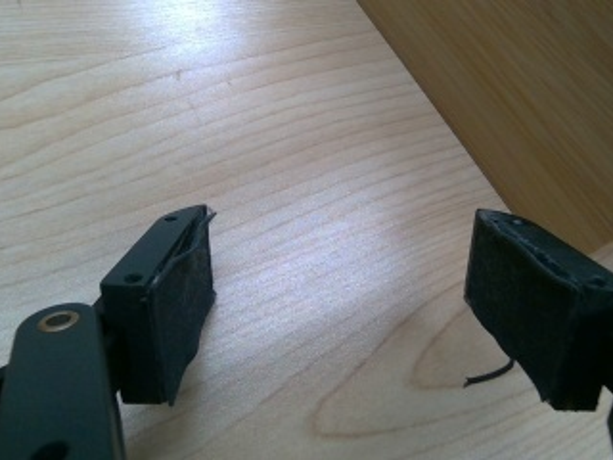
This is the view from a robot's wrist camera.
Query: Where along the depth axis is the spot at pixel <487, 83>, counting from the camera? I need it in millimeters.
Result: Looks like 135 millimeters.
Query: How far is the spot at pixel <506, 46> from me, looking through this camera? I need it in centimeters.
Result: That's 12.6 centimeters.
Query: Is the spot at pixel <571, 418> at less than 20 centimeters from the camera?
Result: yes
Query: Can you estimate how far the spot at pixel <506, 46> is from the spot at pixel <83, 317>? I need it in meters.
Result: Around 0.133 meters.
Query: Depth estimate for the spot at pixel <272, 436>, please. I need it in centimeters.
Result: Depth: 9.1 centimeters.
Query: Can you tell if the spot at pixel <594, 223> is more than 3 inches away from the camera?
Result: yes
